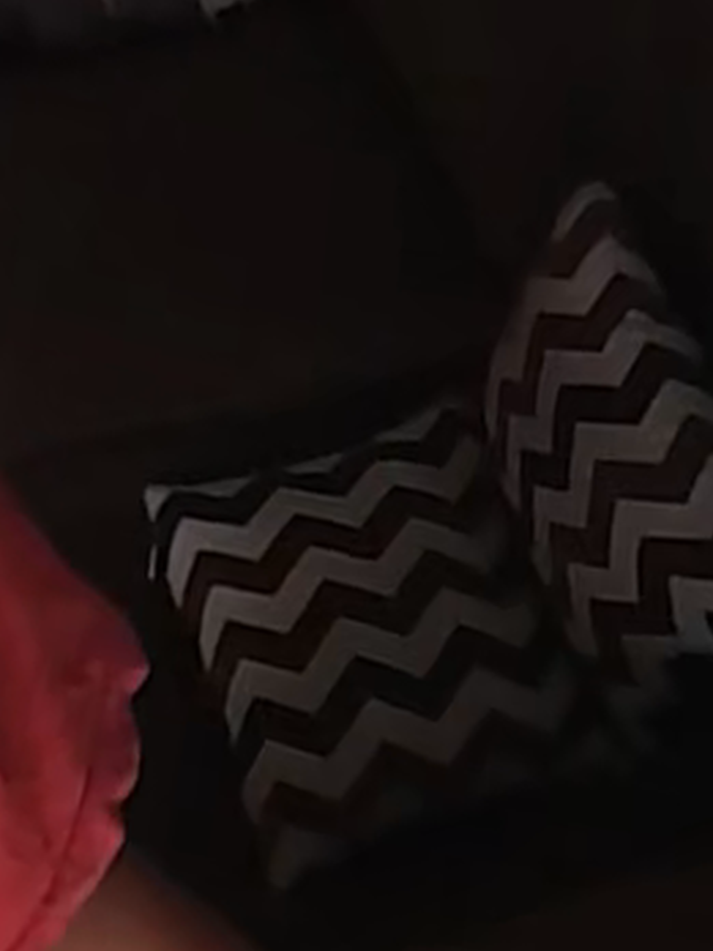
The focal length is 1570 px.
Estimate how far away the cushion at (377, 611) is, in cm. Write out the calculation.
Edges: (152, 485), (301, 876)
Physical size ≈ 32.3 cm
Size in pixels = √((301 - 152)² + (876 - 485)²) = 418 px
Depth = focal length × physical size / size in pixels = 1570 × 32.3 / 418 = 121.3 cm
